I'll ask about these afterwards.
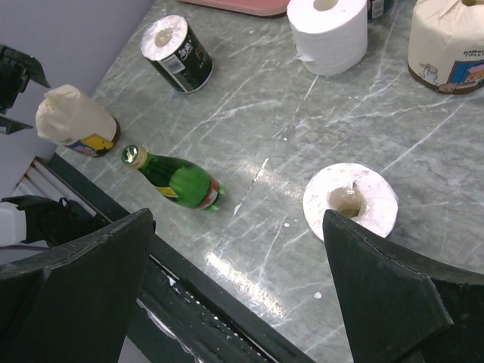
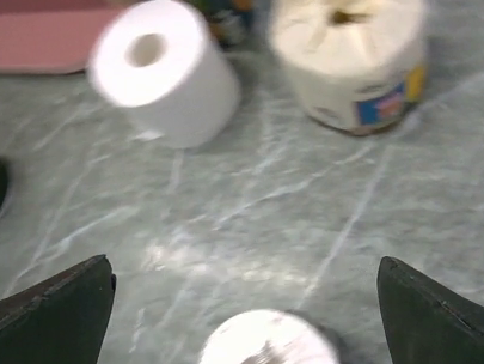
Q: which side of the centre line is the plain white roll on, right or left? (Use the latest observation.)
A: Left
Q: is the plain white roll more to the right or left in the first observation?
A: Right
